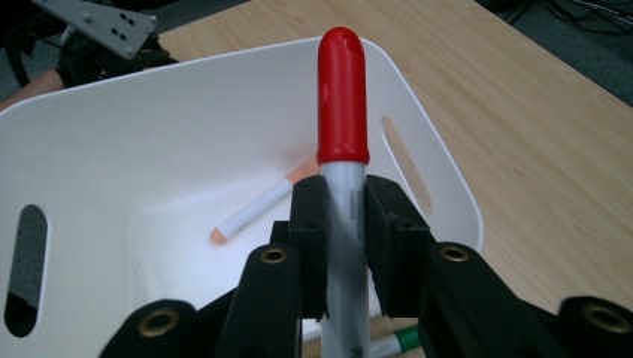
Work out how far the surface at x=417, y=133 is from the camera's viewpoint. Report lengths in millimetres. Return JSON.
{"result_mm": 201}

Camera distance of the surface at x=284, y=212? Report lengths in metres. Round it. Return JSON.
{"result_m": 0.31}

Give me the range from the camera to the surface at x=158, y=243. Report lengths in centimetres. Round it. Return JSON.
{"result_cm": 30}

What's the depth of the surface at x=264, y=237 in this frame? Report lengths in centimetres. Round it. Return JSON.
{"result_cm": 30}

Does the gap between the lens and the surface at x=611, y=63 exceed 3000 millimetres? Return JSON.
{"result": false}

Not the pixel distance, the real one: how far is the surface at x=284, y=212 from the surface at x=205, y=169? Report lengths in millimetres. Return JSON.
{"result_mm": 85}

